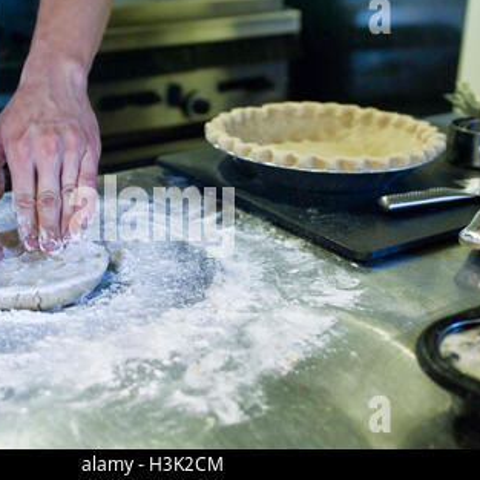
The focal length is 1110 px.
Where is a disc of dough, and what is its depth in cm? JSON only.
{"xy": [26, 276], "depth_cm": 96.3}
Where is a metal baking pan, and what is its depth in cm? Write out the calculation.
Location: (321, 175)
Opposite edges: (213, 146), (434, 160)
Apparent span = sqrt((434 - 213)^2 + (160 - 146)^2) = 221 px
Real span: about 21.7 cm
Distance from the camera = focal length * real span / apparent span = 1110 * 21.7 / 221 = 109.0 cm
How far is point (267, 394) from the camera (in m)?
0.82
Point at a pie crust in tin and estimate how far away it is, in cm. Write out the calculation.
Location: (325, 138)
Opposite edges: (206, 129), (445, 144)
Apparent span = sqrt((445 - 206)^2 + (144 - 129)^2) = 239 px
Real span: about 26.3 cm
Distance from the camera = focal length * real span / apparent span = 1110 * 26.3 / 239 = 122.1 cm
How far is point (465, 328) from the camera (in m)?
0.81
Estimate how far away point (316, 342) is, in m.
0.88
